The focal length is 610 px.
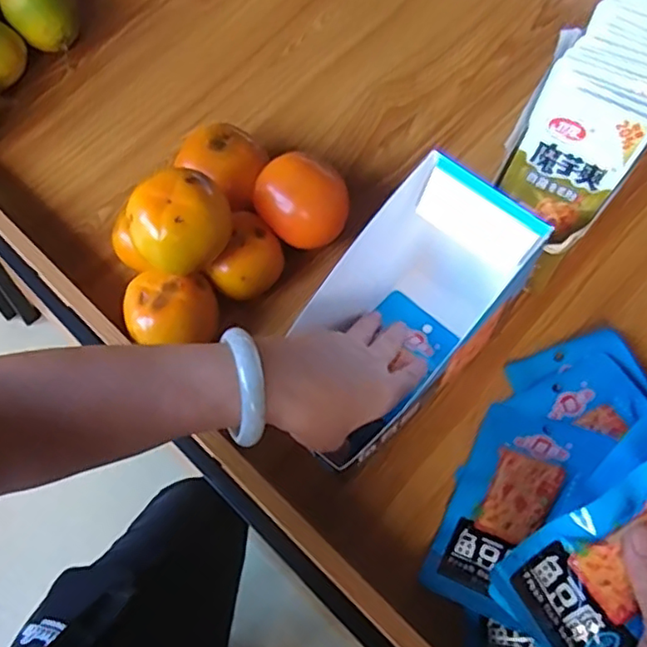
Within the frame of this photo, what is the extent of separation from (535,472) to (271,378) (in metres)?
0.22

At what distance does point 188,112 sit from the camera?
2.128 ft

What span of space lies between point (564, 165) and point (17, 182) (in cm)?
51.4

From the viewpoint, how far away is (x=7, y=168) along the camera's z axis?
631mm

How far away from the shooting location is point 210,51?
2.218 ft

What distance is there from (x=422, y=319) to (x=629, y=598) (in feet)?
0.81

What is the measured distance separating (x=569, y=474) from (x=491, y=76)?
1.292ft

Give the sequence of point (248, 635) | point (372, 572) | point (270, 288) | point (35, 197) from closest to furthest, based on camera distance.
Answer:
1. point (372, 572)
2. point (270, 288)
3. point (35, 197)
4. point (248, 635)

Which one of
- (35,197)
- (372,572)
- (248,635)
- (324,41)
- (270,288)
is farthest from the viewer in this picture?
(248,635)

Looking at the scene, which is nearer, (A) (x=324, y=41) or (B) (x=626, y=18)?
(B) (x=626, y=18)

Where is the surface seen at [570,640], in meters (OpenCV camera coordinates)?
(0.141, 0.186, 0.371)

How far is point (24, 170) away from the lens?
2.047 feet

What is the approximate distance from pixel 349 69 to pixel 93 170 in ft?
0.94

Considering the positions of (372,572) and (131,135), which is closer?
(372,572)

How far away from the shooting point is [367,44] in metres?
0.66

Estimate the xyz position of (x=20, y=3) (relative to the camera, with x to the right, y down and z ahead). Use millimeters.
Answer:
(-325, -342, 633)

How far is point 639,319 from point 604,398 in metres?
0.08

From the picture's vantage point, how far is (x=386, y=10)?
68.5 centimetres

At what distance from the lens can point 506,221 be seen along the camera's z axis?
506 mm

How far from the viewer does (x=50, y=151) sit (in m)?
0.64

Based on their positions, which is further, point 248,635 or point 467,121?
point 248,635

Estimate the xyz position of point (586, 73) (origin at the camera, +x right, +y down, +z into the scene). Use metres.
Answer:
(0.175, -0.169, 0.452)

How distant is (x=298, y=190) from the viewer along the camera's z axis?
512 millimetres
